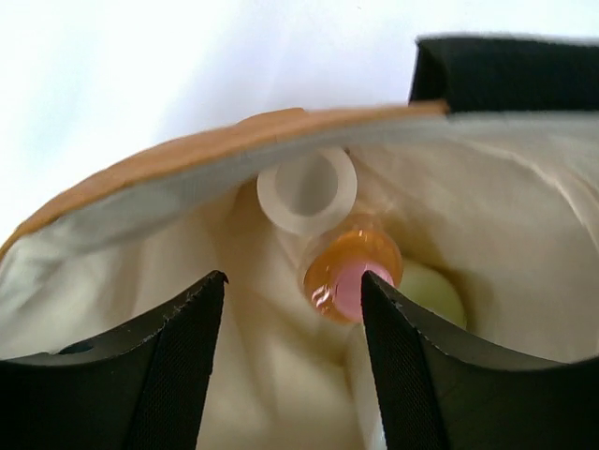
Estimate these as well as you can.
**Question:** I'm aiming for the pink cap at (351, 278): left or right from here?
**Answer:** The answer is right.

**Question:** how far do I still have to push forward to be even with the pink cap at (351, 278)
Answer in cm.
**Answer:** 2.2cm in the pointing direction.

